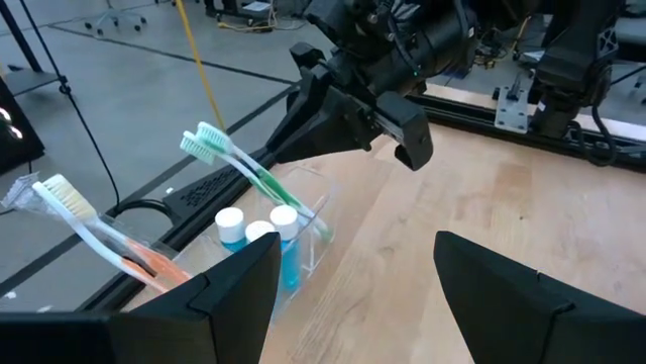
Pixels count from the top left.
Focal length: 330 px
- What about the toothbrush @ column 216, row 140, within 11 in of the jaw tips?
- Yes
